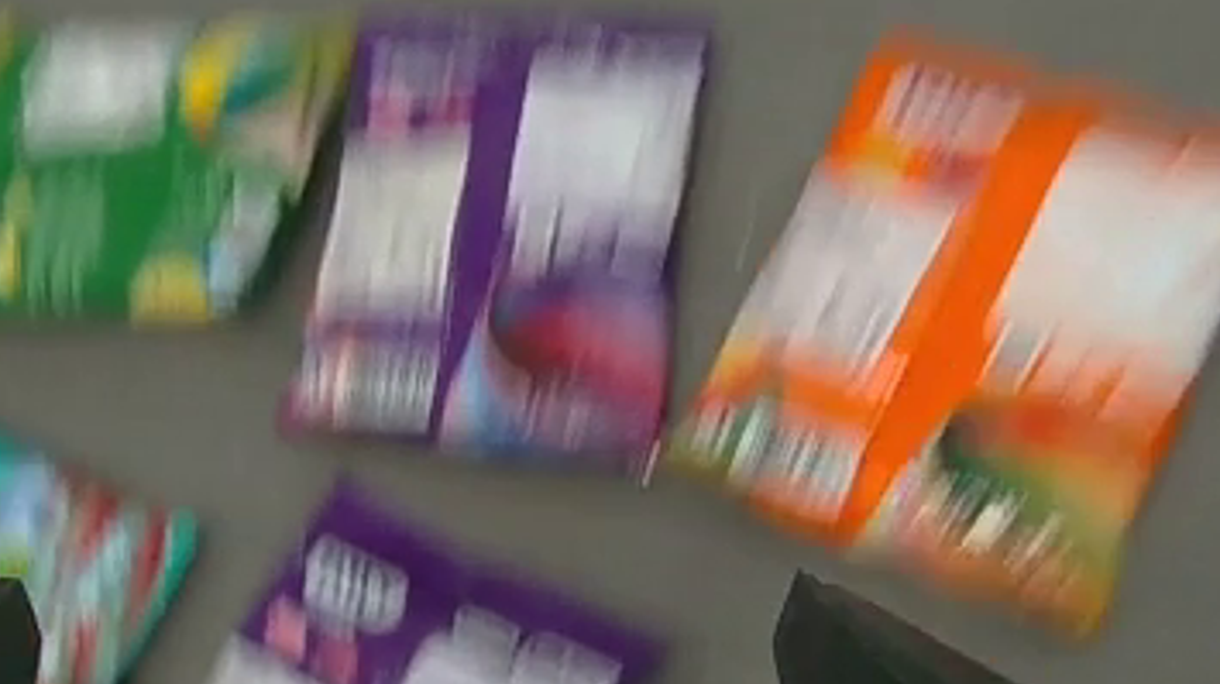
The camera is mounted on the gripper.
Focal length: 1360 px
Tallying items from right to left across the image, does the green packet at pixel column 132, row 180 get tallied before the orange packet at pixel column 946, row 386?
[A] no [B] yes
A

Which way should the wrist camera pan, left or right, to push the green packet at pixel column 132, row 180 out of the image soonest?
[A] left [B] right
B

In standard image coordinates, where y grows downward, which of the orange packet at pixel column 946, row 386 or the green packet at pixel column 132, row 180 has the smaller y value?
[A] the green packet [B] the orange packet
A

